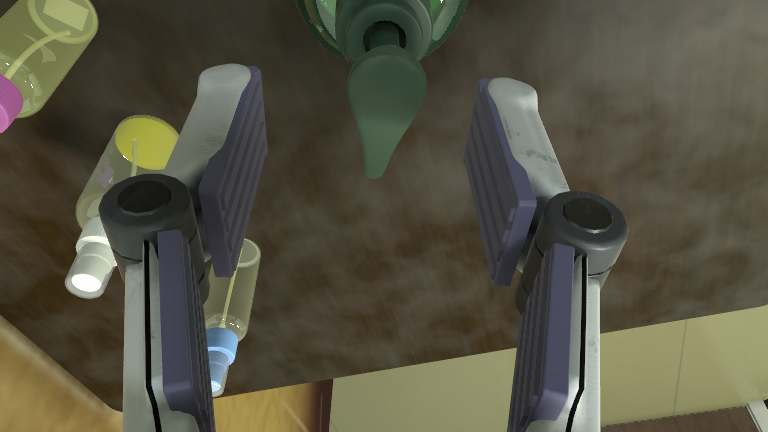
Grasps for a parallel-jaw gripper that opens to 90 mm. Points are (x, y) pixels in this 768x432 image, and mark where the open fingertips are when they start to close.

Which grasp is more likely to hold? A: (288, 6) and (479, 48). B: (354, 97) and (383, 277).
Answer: A

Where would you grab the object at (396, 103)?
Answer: [[315, 74], [453, 69]]

